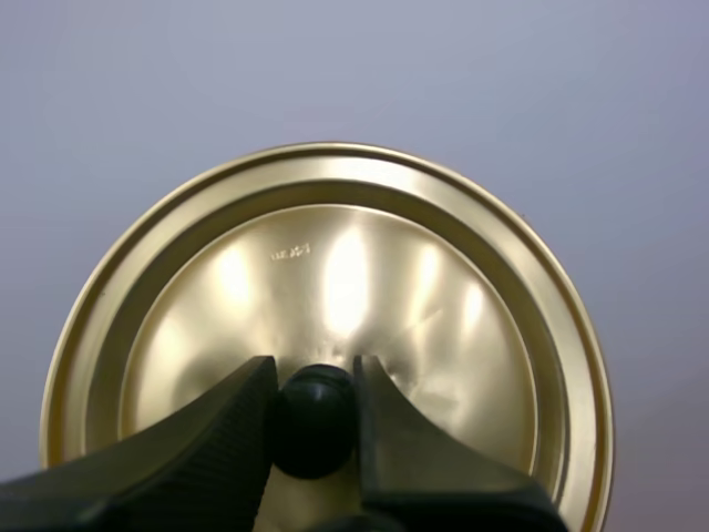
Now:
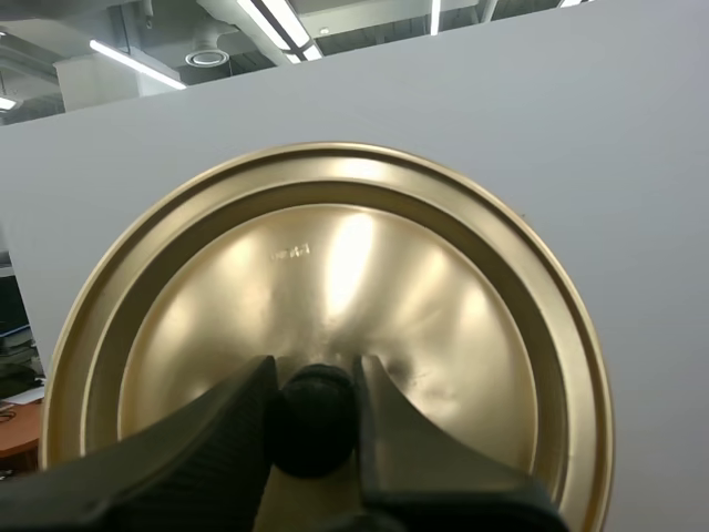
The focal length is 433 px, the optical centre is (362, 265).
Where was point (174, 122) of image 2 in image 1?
out of view
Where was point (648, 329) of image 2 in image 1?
[609, 171]
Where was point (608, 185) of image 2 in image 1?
[562, 0]
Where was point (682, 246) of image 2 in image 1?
[644, 69]
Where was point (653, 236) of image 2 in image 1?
[612, 61]
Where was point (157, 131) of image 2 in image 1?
out of view
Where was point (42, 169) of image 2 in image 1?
out of view
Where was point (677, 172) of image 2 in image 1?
out of view
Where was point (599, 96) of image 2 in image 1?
out of view
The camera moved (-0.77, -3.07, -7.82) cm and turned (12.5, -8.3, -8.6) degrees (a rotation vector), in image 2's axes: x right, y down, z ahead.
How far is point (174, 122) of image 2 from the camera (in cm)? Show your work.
Same point in image 1: out of view, so can't triangulate
Estimated depth ≈ 49.4 cm
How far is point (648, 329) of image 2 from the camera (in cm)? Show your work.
Same point in image 1: (609, 171)
Lens distortion: small
Without the rotation = (609, 171) rotated by (-12.5, 8.3, 8.6) degrees = (701, 308)
Disparity in x = 701 - 648 = 53 px
Pixels from centre = 701 - 362 = 339 px
Depth = (focal length × move right - pixels from centre × move ahead) / disparity = (433 × (-0.77) - 339 × (-7.82)) / 53 = (-333.41 - (-2650.98)) / 53 = 2317.57 / 53 = 43.7 cm
